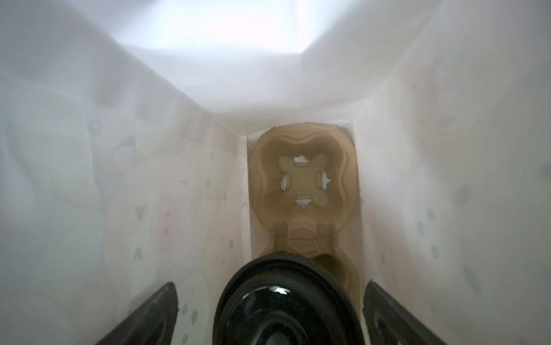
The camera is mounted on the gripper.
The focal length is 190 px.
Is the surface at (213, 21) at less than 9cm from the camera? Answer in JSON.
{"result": true}
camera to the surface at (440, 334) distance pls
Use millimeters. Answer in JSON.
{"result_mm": 84}
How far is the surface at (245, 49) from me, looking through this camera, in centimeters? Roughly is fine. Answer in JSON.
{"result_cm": 7}
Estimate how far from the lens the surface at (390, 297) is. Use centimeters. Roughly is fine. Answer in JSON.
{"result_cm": 8}
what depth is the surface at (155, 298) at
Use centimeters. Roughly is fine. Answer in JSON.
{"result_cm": 8}
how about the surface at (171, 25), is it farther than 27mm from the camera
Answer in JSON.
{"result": true}
